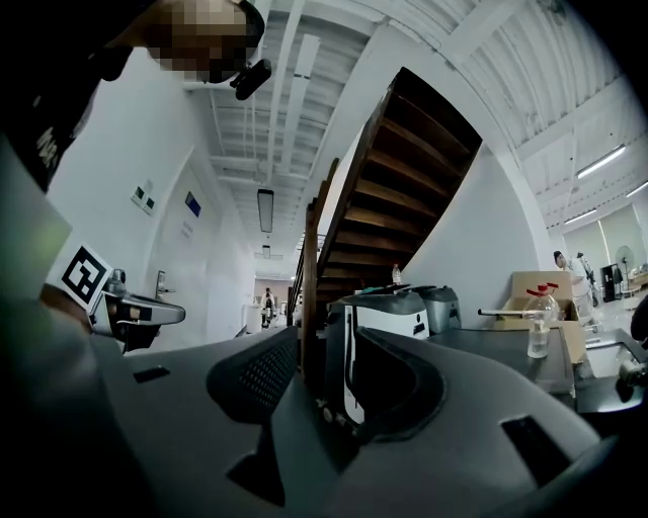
[INFO] camera depth of point (321, 178): 5.4 ft
[INFO] range the wooden staircase at (405, 193) to the machine at (441, 311): 3.9 ft
[INFO] sensor-to-machine at (441, 311) distance: 3.5 ft
[INFO] closer to camera (point (437, 309) vs point (402, 229)): point (437, 309)
[INFO] proximity winner the wooden staircase at (405, 193) vs point (268, 206): the wooden staircase at (405, 193)
[INFO] point (332, 348) z distance from camera: 3.4 ft
